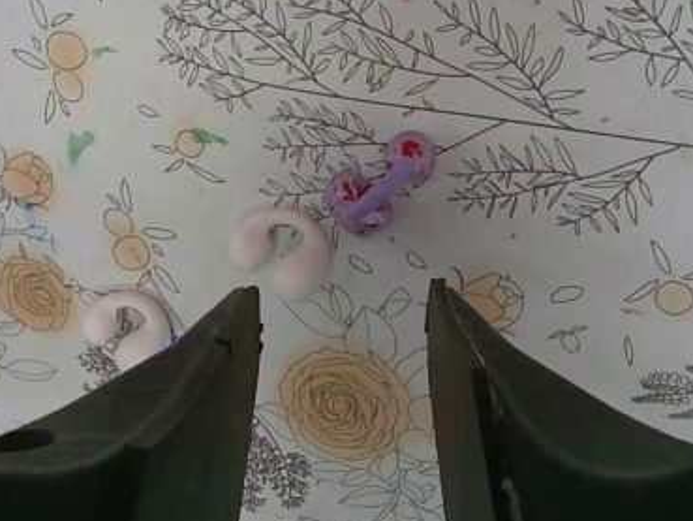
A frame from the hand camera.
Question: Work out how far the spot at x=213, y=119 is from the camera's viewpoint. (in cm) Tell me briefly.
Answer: From where the picture was taken, the spot at x=213, y=119 is about 19.6 cm away.

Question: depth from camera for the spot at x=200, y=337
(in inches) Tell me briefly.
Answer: The z-distance from the camera to the spot at x=200, y=337 is 4.5 in.

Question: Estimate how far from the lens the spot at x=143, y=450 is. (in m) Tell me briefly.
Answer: Measured from the camera, the spot at x=143, y=450 is 0.071 m away.

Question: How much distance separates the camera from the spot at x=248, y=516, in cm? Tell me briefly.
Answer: The depth of the spot at x=248, y=516 is 25.2 cm.

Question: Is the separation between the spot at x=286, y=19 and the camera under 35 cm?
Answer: Yes.

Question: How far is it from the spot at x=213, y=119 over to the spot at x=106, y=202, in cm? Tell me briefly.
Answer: The spot at x=213, y=119 and the spot at x=106, y=202 sit about 4.6 cm from each other.

